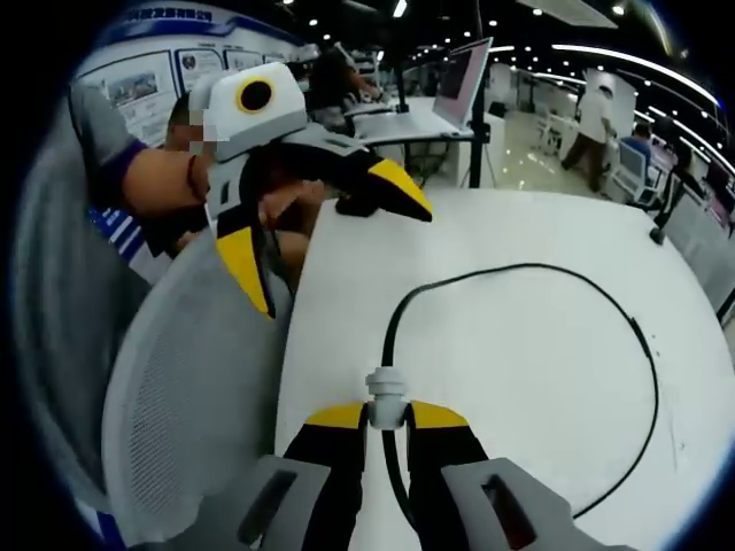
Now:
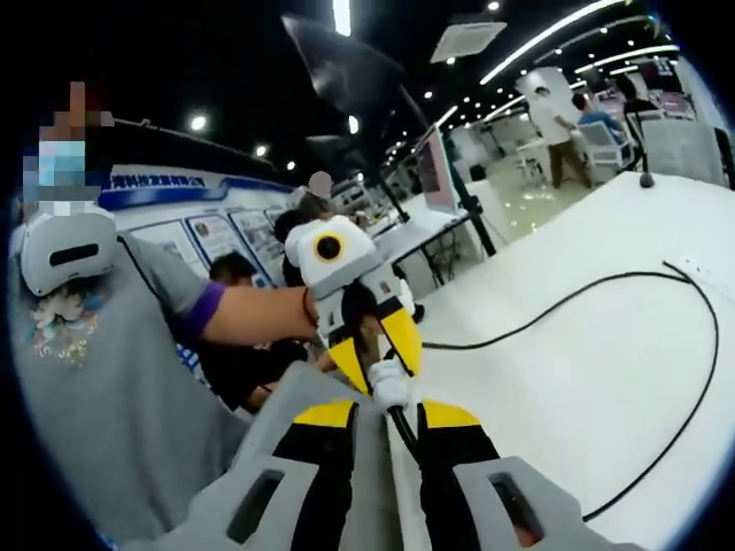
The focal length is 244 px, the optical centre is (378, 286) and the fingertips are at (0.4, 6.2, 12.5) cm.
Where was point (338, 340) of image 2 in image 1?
[230, 227]
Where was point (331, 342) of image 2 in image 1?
[220, 228]
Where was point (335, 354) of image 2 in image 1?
[224, 245]
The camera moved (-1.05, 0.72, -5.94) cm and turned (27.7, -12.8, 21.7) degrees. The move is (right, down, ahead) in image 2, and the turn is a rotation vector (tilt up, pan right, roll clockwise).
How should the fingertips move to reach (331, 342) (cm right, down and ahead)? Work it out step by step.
In image 1: (220, 228)
Lens distortion: too large to triangulate
Depth by eye ≈ 20.4 cm
Right of the camera ≈ -4.1 cm
Down from the camera ≈ 4.8 cm
Offset = (right, down, depth) - fingertips = (-4.1, 4.8, 20.4) - (0.4, 6.2, 12.5) = (-4.5, -1.4, 7.9) cm
Between the fingers? no
